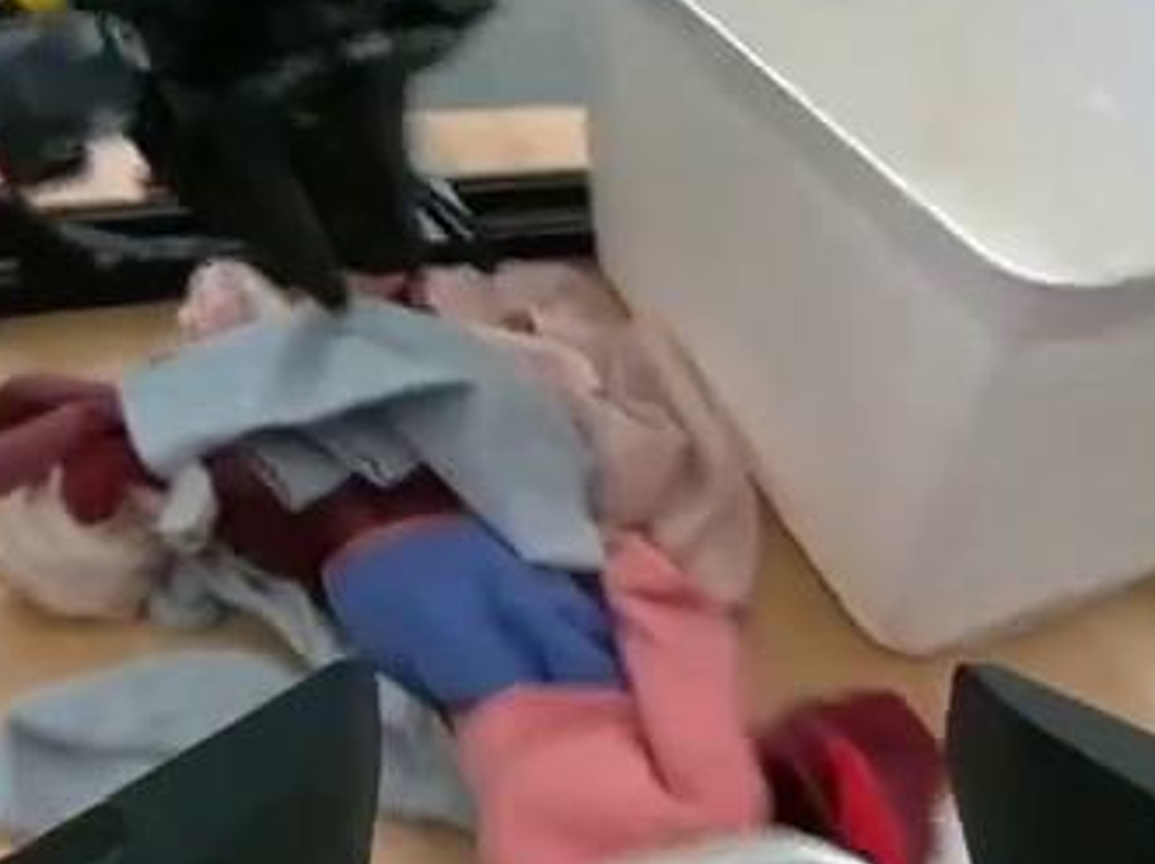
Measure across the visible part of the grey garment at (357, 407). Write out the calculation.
Actual span ≈ 16.4 cm
Endpoints: (159, 360), (588, 463)
Span in pixels = √((588 - 159)² + (463 - 360)²) = 441 px
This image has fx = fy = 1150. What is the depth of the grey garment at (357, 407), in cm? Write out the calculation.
Distance from the camera = focal length × actual span / span in pixels = 1150 × 16.4 / 441 = 42.8 cm
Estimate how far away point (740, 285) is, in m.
0.499
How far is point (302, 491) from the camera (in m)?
0.416
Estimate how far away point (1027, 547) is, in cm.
45.4
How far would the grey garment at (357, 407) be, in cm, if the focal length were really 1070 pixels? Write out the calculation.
Distance from the camera = focal length × actual span / span in pixels = 1070 × 16.4 / 441 = 39.8 cm
